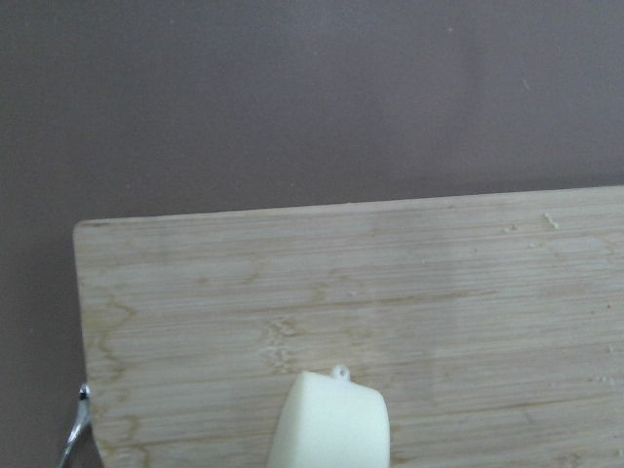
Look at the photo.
The spot at pixel (208, 425) — depth? In centimeters, please. Return JSON.
=> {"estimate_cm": 16.9}
The spot at pixel (192, 208) — depth? In centimeters, please. Return JSON.
=> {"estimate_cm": 18.4}
The spot at pixel (44, 365) — depth? In centimeters, please. Return JSON.
=> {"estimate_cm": 18.1}
The spot at pixel (236, 442) — depth? In centimeters, please. Return JSON.
=> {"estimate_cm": 17.0}
The spot at pixel (318, 136) — depth? In centimeters, please. Return JSON.
=> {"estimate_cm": 18.9}
